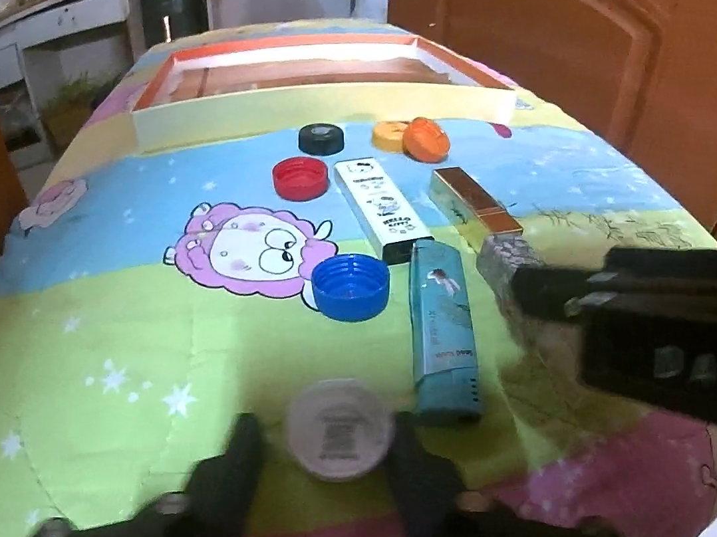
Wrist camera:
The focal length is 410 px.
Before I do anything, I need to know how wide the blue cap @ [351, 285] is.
roughly 2.9 cm
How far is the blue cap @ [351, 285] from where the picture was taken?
roughly 16.1 cm
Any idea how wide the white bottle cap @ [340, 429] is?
roughly 3.0 cm
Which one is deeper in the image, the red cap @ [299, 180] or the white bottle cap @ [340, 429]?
the red cap
